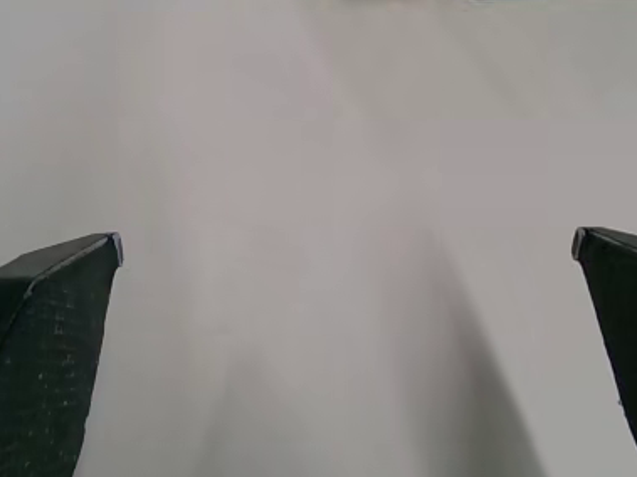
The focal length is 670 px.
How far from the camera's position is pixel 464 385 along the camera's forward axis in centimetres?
12.5

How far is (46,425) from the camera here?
0.075 metres

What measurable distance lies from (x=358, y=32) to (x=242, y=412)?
11.6 cm

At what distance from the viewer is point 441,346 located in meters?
0.129

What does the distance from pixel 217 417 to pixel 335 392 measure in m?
0.022

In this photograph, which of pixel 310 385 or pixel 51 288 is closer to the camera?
pixel 51 288

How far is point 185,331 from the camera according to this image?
12.4 cm

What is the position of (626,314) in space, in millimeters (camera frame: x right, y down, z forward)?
(41, 10, 89)

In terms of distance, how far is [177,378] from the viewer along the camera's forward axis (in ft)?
0.389

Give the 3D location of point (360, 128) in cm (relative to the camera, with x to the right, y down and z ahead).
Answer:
(1.0, -2.8, 16.4)

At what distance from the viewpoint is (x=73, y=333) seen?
8.3 cm

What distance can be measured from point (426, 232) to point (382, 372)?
0.034 m

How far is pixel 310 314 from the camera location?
13.1cm

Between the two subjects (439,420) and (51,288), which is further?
(439,420)

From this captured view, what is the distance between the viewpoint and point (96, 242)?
93mm

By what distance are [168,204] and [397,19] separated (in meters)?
0.094

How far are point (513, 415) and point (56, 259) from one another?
0.275ft

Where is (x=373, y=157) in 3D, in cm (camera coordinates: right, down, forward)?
(1.3, -2.0, 15.7)

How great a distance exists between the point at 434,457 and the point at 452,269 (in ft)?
0.129

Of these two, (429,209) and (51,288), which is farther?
(429,209)

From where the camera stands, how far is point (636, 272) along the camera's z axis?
0.282 feet
